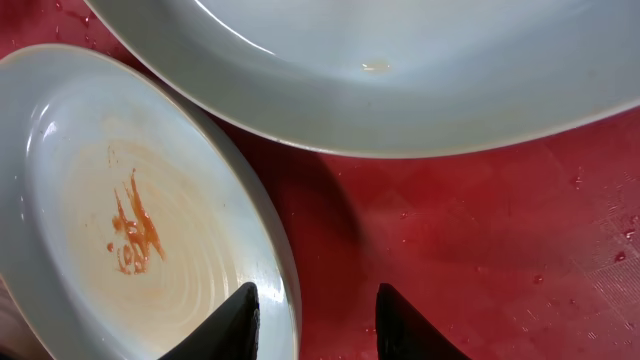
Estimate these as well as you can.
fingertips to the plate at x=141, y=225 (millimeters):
93
